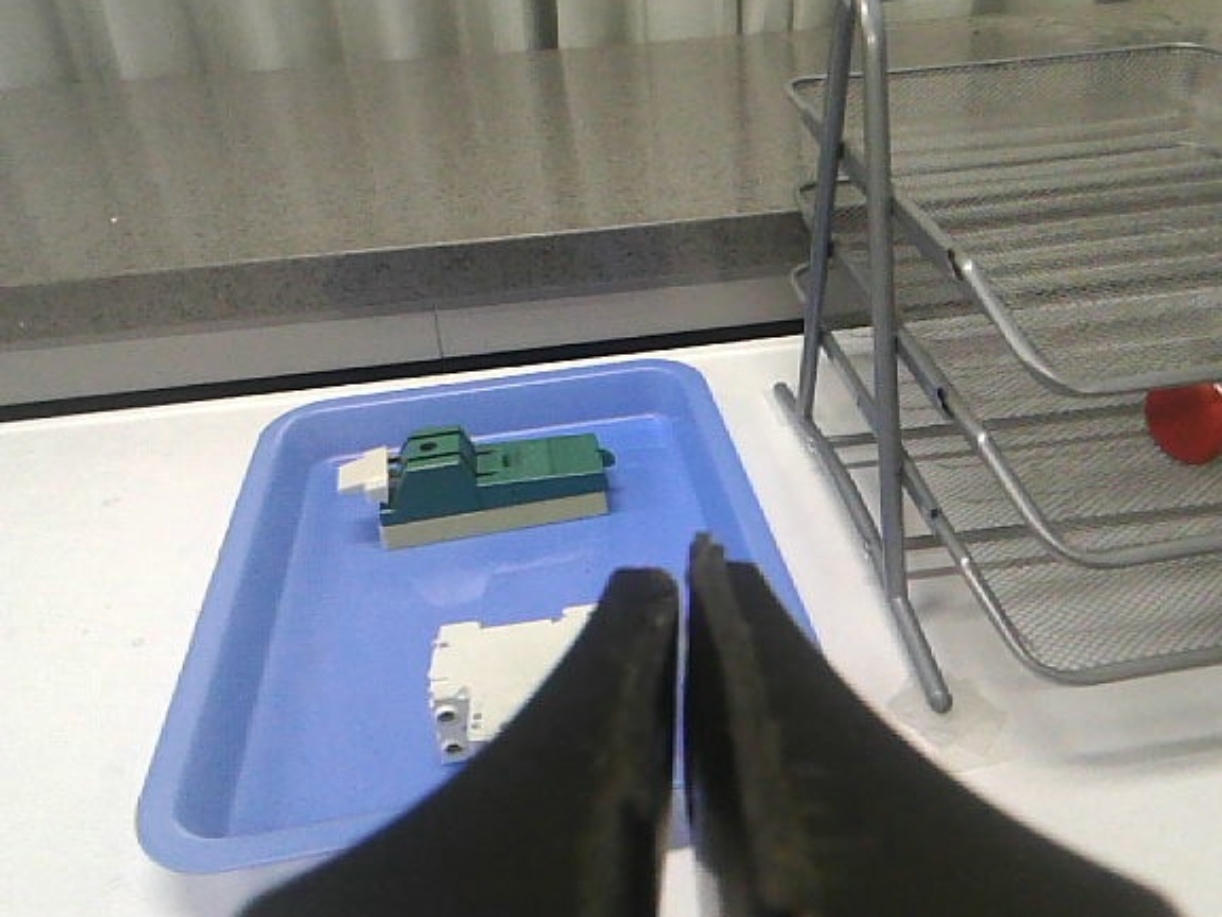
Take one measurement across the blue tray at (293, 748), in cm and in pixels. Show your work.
True size ≈ 29.1 cm
Edges: (174, 696), (728, 439)
Apparent size = sqrt((728 - 174)^2 + (696 - 439)^2) = 611 px
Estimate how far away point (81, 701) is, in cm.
46.7
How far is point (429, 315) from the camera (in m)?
0.70
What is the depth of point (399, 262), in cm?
67.6
